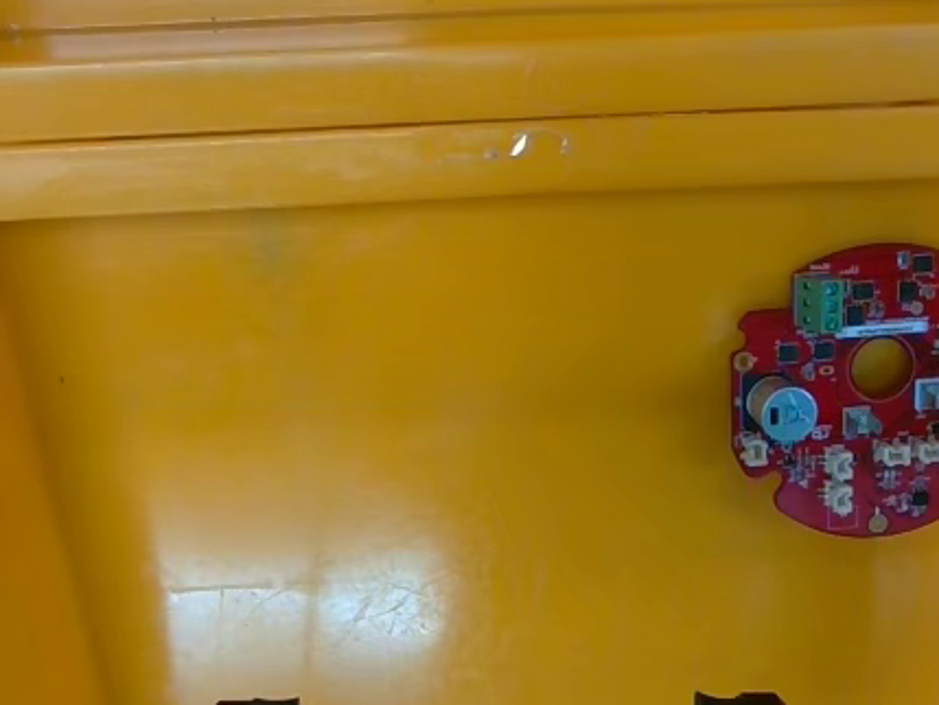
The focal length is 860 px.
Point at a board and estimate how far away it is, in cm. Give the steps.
Location: (878, 388)
Endpoints: (880, 244), (880, 535)
Apparent size = 535 − 244 = 291 px
Real size ≈ 9.0 cm
Distance = focal length × real size ÷ apparent size = 860 × 9.0 ÷ 291 = 26.6 cm
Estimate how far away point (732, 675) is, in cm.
30.3
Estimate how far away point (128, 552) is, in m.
0.27
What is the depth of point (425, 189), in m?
0.17
